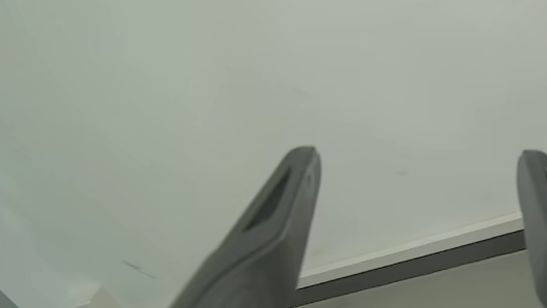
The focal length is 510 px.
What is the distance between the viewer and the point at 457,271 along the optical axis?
77.8cm

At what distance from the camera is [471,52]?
587 mm

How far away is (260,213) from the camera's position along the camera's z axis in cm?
9.3

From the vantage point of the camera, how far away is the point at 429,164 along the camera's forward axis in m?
0.70

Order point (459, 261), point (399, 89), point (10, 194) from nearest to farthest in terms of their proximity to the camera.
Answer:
point (399, 89) → point (459, 261) → point (10, 194)

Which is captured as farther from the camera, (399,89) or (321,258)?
(321,258)

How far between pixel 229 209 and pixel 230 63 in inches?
10.15

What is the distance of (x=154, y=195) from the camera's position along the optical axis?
0.91 metres

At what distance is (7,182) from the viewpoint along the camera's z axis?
100.0cm

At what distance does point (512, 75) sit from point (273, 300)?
0.59 m

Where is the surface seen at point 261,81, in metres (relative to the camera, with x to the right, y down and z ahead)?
(-0.016, -0.099, 0.718)

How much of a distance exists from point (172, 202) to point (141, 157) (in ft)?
0.30

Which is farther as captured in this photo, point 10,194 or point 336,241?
point 10,194

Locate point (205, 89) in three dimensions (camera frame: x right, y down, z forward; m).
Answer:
(-0.091, -0.092, 0.757)

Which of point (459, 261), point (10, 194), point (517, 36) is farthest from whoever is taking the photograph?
point (10, 194)

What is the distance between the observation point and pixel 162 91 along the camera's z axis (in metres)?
0.79

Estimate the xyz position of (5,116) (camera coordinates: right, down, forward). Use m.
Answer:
(-0.403, -0.059, 0.916)

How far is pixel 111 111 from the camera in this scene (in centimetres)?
83.6

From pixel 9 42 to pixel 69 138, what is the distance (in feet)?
0.53

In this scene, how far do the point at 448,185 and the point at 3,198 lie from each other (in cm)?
77.5

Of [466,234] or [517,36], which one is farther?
[466,234]

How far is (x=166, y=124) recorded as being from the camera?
0.81 meters
